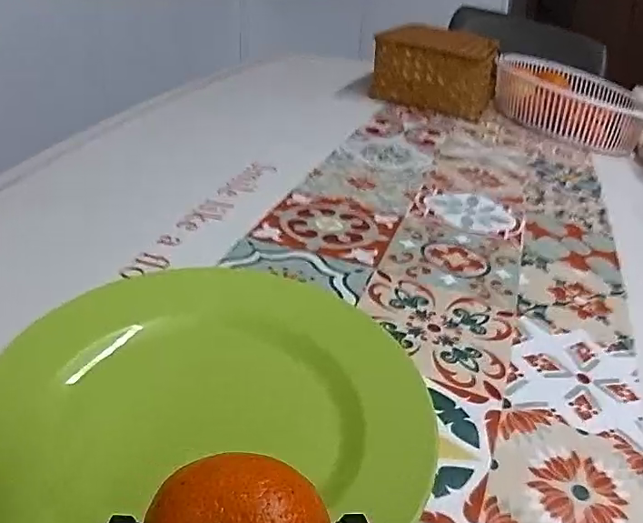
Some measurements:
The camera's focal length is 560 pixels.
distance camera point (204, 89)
Maybe 31.2 inches.

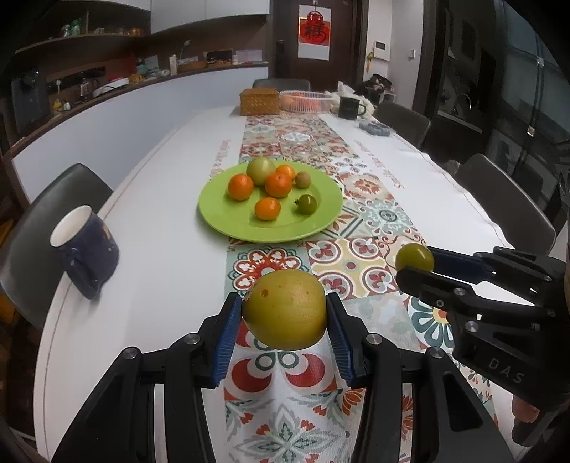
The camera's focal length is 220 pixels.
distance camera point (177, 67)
Maybe 51.4 inches.

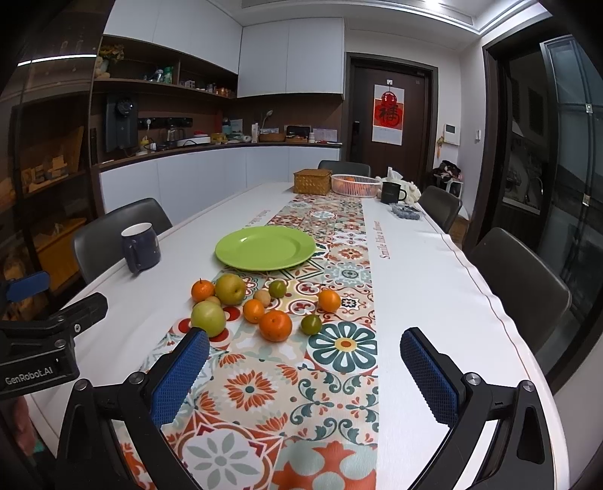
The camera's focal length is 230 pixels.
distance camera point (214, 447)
Maybe 6.1 inches.

